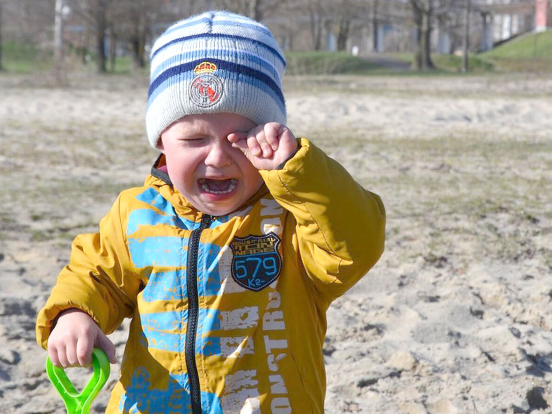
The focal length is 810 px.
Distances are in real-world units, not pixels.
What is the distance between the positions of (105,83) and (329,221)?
20678mm

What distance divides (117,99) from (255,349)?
14.0 metres

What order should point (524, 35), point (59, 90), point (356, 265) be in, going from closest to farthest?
point (356, 265) → point (59, 90) → point (524, 35)

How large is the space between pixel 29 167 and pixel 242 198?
5794 millimetres

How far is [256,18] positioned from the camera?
28640 millimetres

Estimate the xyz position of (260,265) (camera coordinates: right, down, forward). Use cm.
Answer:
(-4, 14, 189)

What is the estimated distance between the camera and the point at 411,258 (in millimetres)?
4368

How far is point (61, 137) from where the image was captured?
9271mm

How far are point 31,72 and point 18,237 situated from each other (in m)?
19.8

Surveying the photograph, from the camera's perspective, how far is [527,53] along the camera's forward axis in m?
41.0

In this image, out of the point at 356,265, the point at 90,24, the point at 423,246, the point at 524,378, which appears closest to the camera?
the point at 356,265

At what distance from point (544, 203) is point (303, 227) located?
13.9ft

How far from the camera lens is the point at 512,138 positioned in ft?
29.1

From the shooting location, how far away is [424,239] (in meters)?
4.70

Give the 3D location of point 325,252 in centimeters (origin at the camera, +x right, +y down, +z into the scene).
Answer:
(11, 10, 176)

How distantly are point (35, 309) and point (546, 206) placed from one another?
11.5 feet

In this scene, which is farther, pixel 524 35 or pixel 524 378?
pixel 524 35

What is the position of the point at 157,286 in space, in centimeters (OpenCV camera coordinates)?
(-28, 19, 190)

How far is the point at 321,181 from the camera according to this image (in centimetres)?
165

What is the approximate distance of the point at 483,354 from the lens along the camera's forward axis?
10.4 feet

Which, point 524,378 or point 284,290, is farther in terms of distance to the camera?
point 524,378

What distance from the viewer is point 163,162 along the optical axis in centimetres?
210
